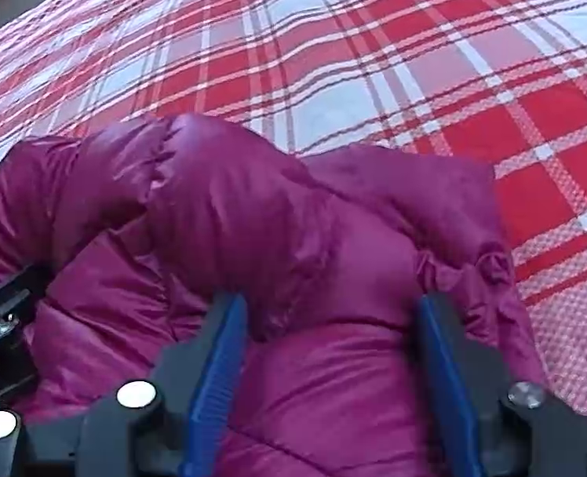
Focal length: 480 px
* **range to the point at (551, 288) (centimetres):** 13.1
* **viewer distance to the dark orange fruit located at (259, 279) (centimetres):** Dark orange fruit not visible.
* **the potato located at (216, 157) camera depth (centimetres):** Not in the image.
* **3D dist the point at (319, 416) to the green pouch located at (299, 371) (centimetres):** Green pouch not visible.
* **depth reading for the jacket located at (308, 391) (centimetres):** 10.7
